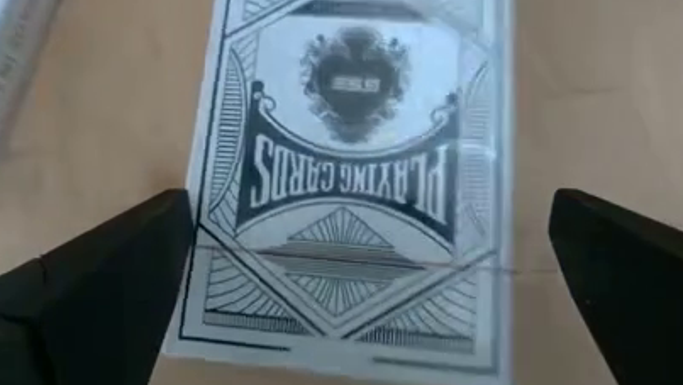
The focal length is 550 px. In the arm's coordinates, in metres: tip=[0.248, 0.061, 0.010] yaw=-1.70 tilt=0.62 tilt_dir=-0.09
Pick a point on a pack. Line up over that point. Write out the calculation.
Pack: pixel (355, 192)
Where the gripper would land: (368, 212)
Offset right in the picture ≈ -0.002 m
Offset up in the picture ≈ 0.004 m
Picture right, in the arm's axes = (cos(yaw), sin(yaw)) = (cos(-1.70), sin(-1.70)) = (-0.129, -0.992)
Picture up, in the arm's axes = (-sin(yaw), cos(yaw)) = (0.992, -0.129)
Move = offset right × picture right + offset up × picture up = -0.002 × (-0.129, -0.992) + 0.004 × (0.992, -0.129) = (0.004, 0.001) m
New position = tip + move = (0.248, 0.061) + (0.004, 0.001) = (0.252, 0.062) m
Length of the move = √(0.004² + 0.001²) = 0.004 m
Already lined up (within 0.02 m)? 0.004 < 0.02, so yes
